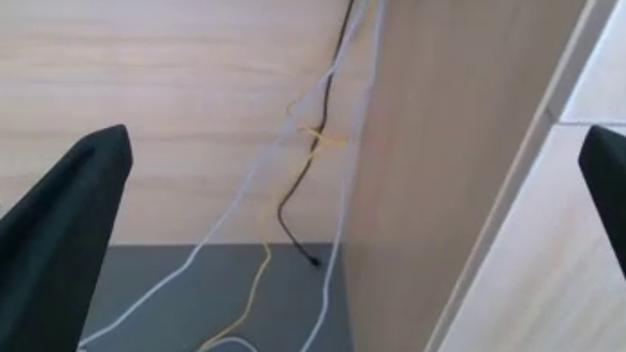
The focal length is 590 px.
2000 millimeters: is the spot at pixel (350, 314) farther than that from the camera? no
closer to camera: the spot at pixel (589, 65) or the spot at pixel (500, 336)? spot at pixel (589, 65)
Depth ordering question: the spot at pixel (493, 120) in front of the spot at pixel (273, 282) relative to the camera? yes
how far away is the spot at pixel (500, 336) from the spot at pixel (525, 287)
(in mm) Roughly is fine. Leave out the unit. 97
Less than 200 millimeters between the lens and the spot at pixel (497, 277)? no
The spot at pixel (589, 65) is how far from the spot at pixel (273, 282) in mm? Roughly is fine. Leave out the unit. 942
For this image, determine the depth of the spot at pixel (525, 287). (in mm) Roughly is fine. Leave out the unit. 556
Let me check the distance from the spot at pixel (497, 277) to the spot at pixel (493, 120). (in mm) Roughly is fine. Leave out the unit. 141
